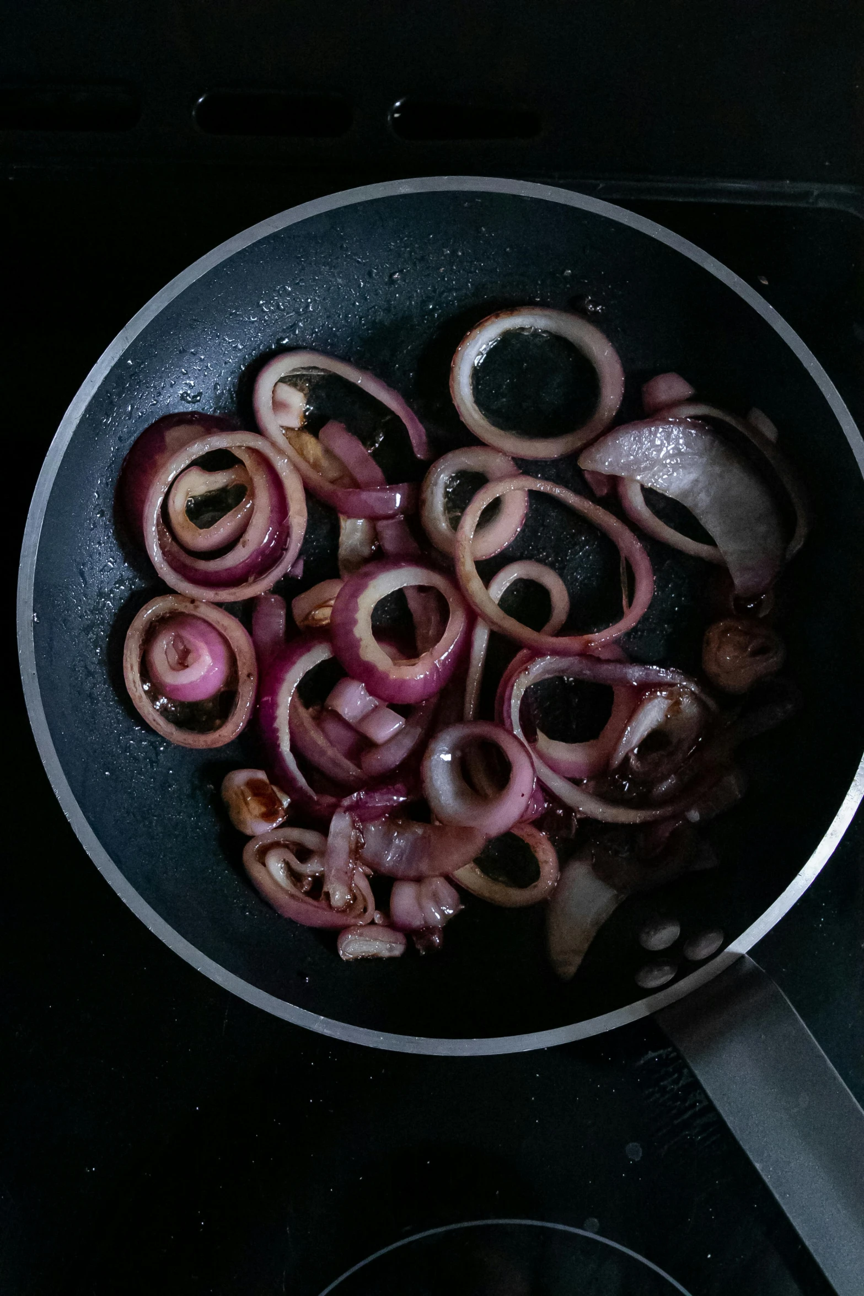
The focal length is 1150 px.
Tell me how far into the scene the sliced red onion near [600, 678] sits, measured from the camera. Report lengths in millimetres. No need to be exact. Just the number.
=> 352
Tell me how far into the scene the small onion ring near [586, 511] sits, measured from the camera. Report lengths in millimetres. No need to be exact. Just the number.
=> 366
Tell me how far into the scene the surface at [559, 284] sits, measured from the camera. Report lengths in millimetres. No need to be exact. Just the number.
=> 367
